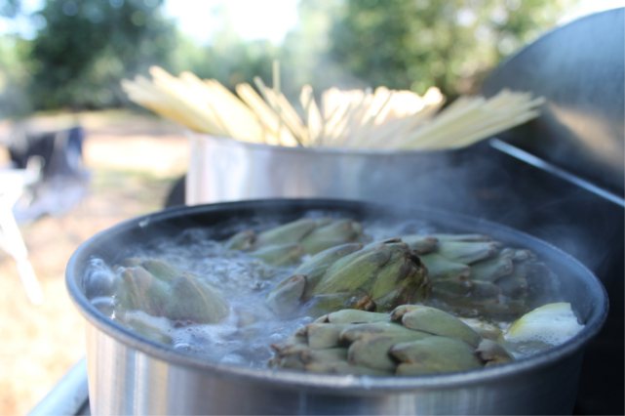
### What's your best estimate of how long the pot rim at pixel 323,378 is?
9.1 inches.

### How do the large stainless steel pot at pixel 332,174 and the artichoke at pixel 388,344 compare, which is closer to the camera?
The artichoke.

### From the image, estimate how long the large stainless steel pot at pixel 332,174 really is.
10.0 inches.

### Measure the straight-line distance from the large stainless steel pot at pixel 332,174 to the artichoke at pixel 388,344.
11.6 inches.

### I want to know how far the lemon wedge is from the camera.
18.7 inches.

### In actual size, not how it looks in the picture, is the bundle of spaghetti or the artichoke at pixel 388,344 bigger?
The bundle of spaghetti.

